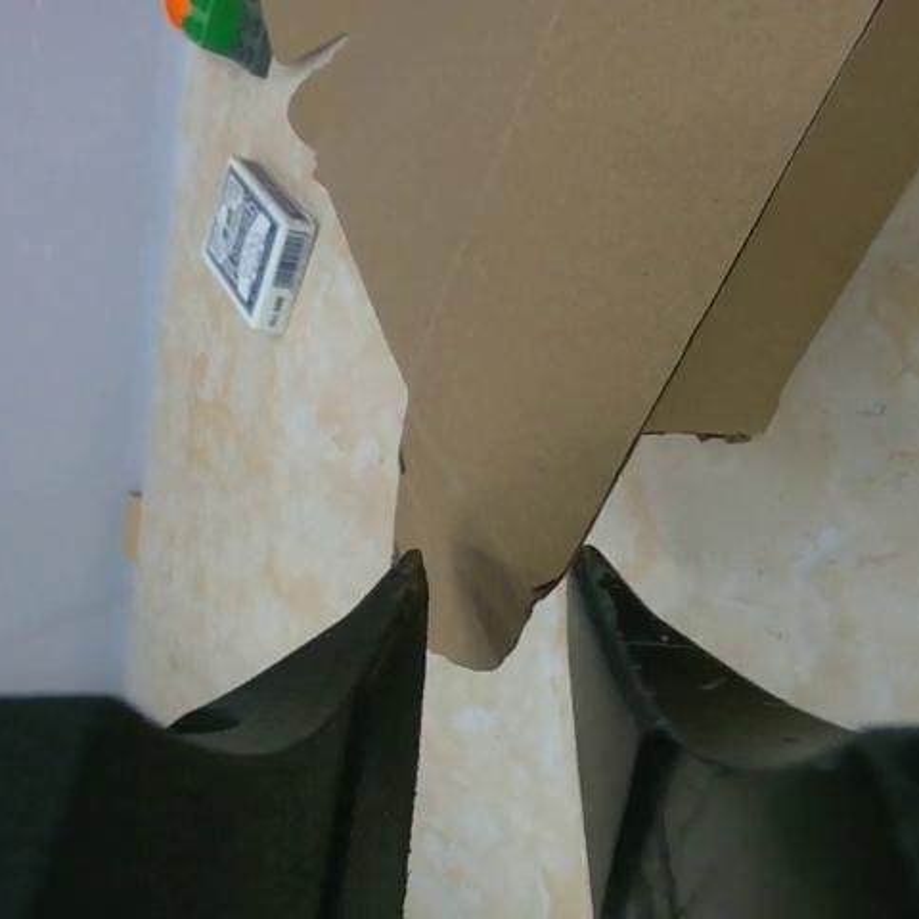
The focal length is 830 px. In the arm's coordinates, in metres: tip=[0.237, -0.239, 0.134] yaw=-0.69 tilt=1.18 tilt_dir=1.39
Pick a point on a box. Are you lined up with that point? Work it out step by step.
Box: at (259, 238)
Spot straight below the gripper: (501, 566)
Gap right in the picture ≈ -0.298 m
Gap up in the picture ≈ 0.157 m
Picture right, in the arm's axes = (cos(yaw), sin(yaw)) = (cos(-0.69), sin(-0.69)) = (0.771, -0.637)
Picture up, in the arm's axes = (-sin(yaw), cos(yaw)) = (0.637, 0.771)
Move = gap right × picture right + gap up × picture up = -0.298 × (0.771, -0.637) + 0.157 × (0.637, 0.771) = (-0.130, 0.311) m
New position = tip + move = (0.237, -0.239) + (-0.130, 0.311) = (0.107, 0.072) m
Distance to move = √((-0.130)² + 0.311²) = 0.337 m
Lined up (within 0.02 m)? 0.337 ≥ 0.02, so no
